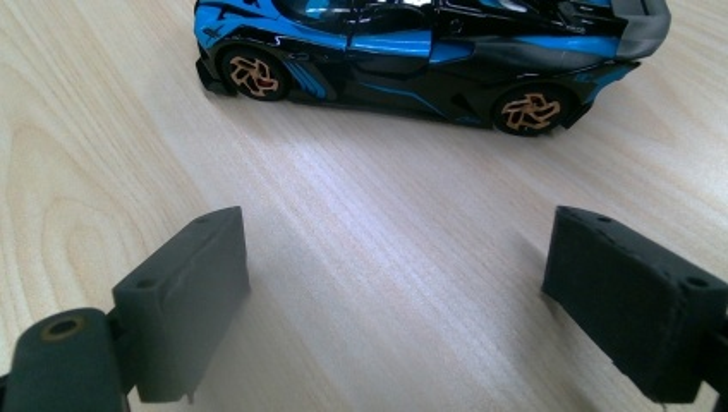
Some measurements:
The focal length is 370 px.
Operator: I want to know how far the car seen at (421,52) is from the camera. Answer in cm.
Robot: 10.7 centimeters
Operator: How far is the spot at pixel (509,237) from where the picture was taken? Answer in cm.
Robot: 10.8 centimeters
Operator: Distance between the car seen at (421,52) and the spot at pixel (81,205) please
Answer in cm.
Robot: 11.3 centimeters
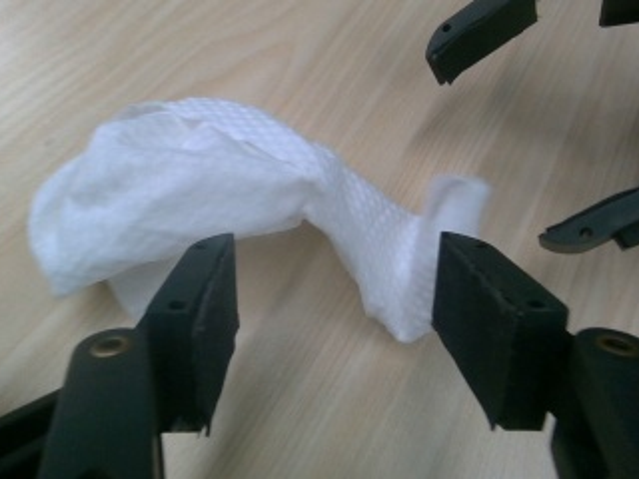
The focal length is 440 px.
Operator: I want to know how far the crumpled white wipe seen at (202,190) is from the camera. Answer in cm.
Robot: 10.1 centimeters
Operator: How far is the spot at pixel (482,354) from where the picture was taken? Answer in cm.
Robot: 8.1 centimeters
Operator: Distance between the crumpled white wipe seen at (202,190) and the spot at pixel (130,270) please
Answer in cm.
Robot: 4.6 centimeters
